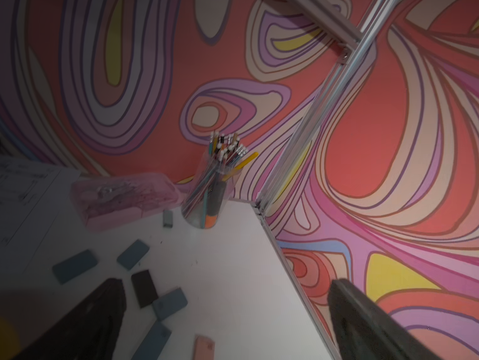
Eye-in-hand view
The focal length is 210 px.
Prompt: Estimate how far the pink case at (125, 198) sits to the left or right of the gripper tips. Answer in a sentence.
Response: My estimate is 20.5 centimetres to the left.

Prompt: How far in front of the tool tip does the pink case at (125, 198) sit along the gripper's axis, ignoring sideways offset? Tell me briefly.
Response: 27.7 centimetres more.

